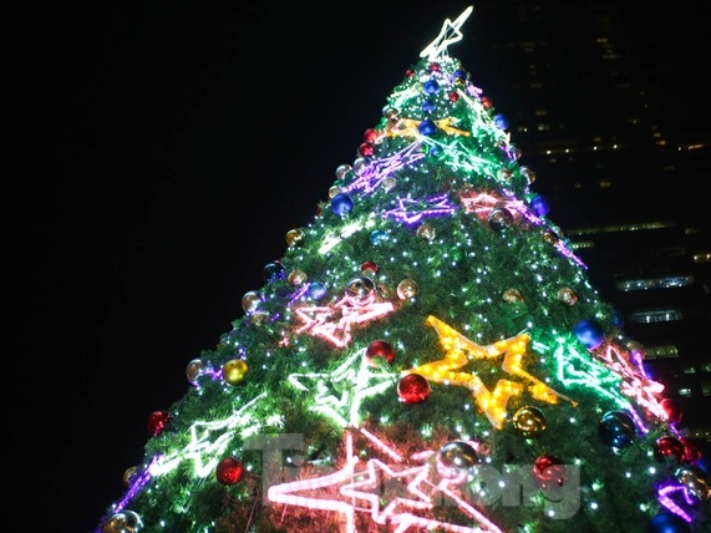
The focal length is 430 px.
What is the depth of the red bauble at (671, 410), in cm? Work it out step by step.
Endpoints: (666, 397), (676, 423)
Actual size ≈ 22.3 cm
Size in the image = √((676 - 666)² + (423 - 397)²) = 28 px
Distance from the camera = focal length · actual size / size in the image = 430 · 22.3 / 28 = 342.5 cm
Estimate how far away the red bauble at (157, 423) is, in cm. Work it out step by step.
Endpoints: (158, 410), (157, 435)
Actual size ≈ 21.8 cm
Size in the image = √((158 - 157)² + (435 - 410)²) = 25 px
Distance from the camera = focal length · actual size / size in the image = 430 · 21.8 / 25 = 375.0 cm
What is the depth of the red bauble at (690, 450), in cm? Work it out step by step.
Endpoints: (689, 438), (689, 463)
Actual size ≈ 17.4 cm
Size in the image = 463 - 438 = 25 px
Distance from the camera = focal length · actual size / size in the image = 430 · 17.4 / 25 = 299.3 cm
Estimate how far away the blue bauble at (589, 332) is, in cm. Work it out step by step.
Endpoints: (578, 322), (601, 345)
Actual size ≈ 25.6 cm
Size in the image = √((601 - 578)² + (345 - 322)²) = 33 px
Distance from the camera = focal length · actual size / size in the image = 430 · 25.6 / 33 = 333.6 cm
